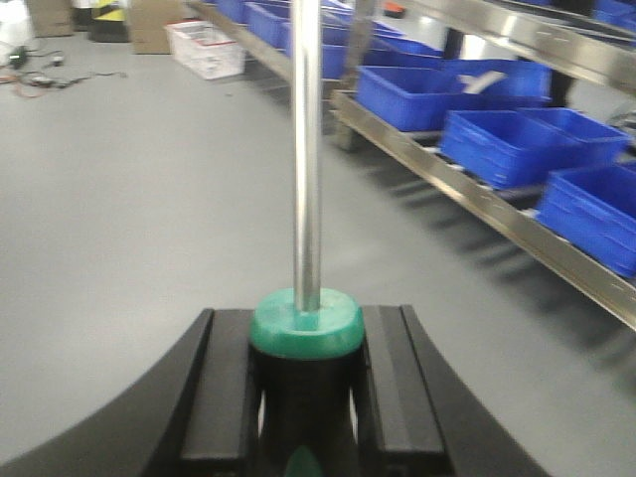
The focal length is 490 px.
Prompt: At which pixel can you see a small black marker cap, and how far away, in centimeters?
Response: no small black marker cap in this image

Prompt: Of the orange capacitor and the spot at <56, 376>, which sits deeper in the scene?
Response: no orange capacitor in this image

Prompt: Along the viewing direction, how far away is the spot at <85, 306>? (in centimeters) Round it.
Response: 154

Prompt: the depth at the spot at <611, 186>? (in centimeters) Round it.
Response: 175

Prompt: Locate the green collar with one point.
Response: <305, 322>

